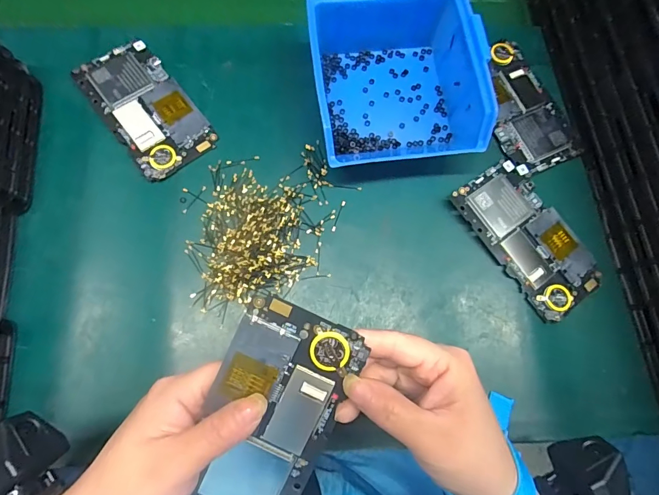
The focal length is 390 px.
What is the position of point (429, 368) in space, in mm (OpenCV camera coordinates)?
(52, 64, 208)

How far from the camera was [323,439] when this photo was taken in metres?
0.21

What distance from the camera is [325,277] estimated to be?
30.7 centimetres

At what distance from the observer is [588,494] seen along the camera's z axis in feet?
0.68

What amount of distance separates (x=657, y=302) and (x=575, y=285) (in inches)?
2.06

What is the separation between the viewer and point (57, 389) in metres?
0.28

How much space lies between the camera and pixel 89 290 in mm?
296

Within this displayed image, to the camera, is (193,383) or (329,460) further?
(329,460)

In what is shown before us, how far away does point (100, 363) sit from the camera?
28.3 cm

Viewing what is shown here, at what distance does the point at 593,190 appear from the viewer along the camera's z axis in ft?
1.09

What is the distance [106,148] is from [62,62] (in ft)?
0.30

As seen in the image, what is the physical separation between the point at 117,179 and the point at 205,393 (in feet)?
0.66

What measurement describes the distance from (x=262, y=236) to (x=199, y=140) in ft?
0.33

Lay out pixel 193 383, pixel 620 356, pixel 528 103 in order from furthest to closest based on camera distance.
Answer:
pixel 528 103 → pixel 620 356 → pixel 193 383

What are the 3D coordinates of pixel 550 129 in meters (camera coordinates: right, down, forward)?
(0.189, -0.100, 0.337)

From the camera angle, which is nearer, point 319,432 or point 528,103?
point 319,432

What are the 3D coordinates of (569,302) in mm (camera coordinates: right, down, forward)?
(184, 42, 302)

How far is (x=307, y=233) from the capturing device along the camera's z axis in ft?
1.03

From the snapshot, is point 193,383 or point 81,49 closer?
point 193,383

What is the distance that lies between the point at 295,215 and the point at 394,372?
0.14m

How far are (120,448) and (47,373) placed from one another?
135 mm

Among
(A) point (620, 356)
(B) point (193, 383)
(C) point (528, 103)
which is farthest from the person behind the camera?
(C) point (528, 103)

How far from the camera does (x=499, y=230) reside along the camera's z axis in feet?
1.02
